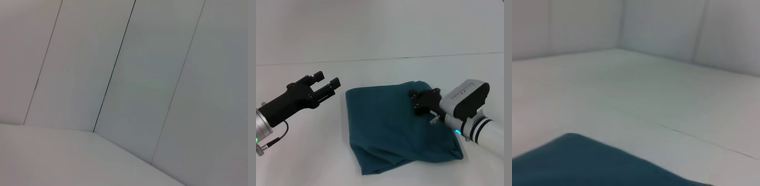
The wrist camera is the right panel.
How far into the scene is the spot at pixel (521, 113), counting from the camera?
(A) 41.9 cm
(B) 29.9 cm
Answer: A
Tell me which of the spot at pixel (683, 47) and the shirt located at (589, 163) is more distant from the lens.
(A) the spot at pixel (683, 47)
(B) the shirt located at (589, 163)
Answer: A
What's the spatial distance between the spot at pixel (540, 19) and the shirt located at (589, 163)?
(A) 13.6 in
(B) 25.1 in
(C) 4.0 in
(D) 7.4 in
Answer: B
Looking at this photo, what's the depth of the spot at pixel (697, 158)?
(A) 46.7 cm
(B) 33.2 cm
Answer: B
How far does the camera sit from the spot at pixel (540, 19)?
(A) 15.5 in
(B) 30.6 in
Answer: B
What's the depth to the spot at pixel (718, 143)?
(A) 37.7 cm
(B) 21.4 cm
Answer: A
